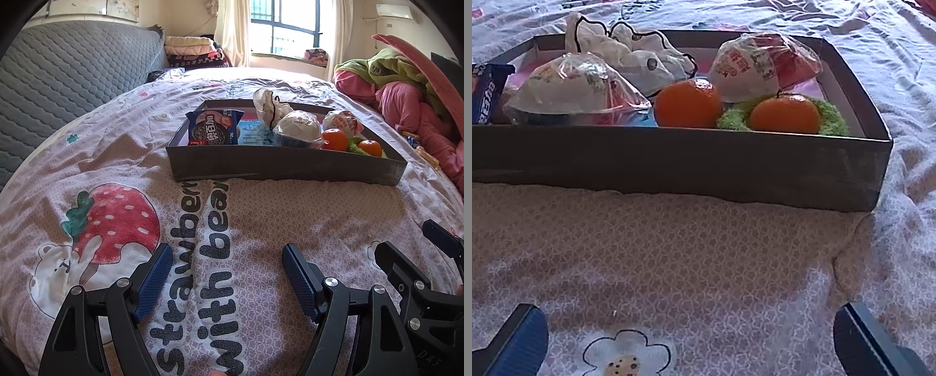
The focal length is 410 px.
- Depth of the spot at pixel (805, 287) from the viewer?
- Close to 5.7 in.
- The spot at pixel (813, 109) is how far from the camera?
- Approximately 8.0 in.
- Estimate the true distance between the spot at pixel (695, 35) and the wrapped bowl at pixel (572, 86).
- They're about 8.5 in apart.
